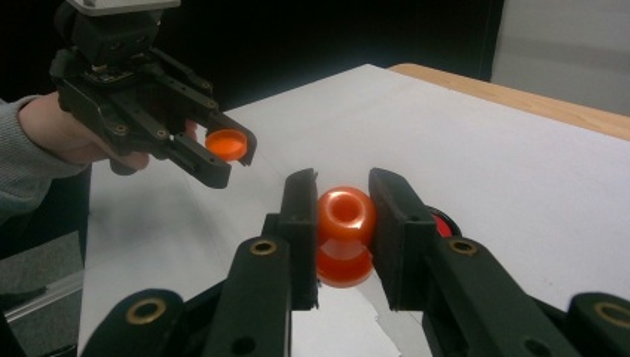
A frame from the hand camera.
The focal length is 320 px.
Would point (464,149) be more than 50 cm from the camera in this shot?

no

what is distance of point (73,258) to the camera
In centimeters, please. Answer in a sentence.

That's 120.9 cm.

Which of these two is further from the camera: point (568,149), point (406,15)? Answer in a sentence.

My answer is point (406,15).

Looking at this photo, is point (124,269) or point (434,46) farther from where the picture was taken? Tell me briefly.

Point (434,46).

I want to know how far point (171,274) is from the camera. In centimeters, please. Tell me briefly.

26.4 cm or so.

